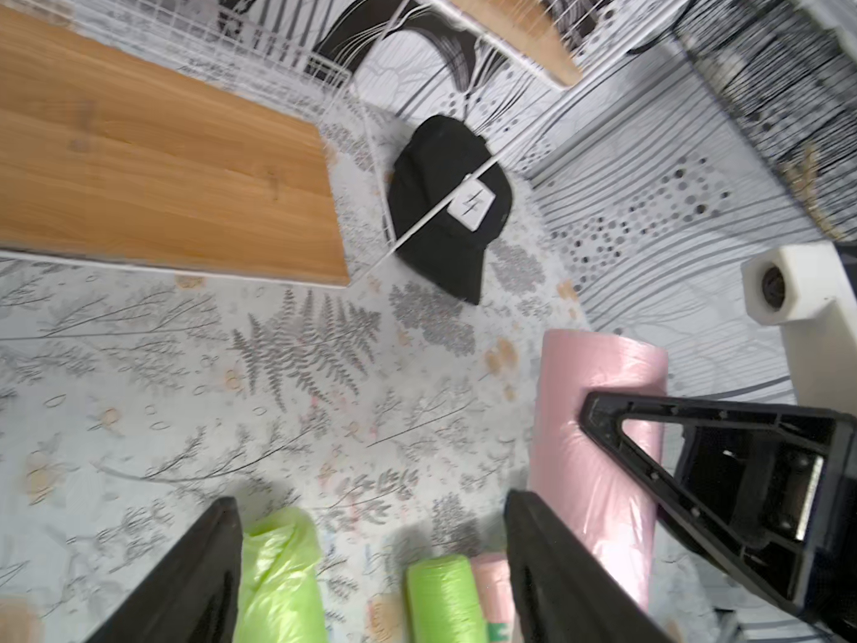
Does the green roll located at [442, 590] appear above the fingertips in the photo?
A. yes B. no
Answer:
B
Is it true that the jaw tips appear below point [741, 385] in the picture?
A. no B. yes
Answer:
B
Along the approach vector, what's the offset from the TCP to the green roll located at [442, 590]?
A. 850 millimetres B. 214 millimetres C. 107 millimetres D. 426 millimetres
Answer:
C
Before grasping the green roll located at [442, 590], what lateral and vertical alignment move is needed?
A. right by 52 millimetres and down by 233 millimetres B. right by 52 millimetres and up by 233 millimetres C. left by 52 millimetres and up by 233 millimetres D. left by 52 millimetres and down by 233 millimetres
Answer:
A
